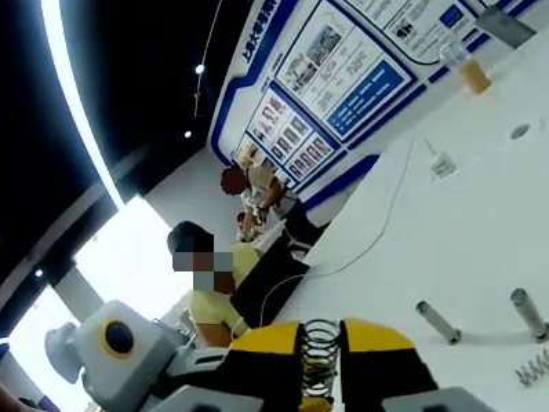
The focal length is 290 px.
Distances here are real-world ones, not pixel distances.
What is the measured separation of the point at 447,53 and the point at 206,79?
370.8 cm

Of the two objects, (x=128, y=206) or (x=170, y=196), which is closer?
(x=128, y=206)

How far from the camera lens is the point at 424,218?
44.0 centimetres

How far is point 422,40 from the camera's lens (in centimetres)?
170.0

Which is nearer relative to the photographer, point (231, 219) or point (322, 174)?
point (322, 174)

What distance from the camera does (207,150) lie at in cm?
519.7

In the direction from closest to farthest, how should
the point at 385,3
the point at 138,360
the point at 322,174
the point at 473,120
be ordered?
the point at 138,360, the point at 473,120, the point at 385,3, the point at 322,174

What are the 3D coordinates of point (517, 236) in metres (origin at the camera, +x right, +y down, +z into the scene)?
(0.246, 0.037, 0.220)

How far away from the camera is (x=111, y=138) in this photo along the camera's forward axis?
3.34 m

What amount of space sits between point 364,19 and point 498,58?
1094 millimetres

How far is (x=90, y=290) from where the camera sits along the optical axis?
3760 mm

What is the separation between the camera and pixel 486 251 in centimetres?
25.3

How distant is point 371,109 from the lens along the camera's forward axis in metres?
2.49

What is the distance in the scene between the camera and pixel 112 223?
422.2cm

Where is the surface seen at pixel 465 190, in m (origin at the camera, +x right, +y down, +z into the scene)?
(0.294, -0.020, 0.379)

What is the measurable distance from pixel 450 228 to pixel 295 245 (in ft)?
7.43

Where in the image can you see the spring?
(319,347)

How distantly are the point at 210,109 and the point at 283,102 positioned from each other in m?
1.56
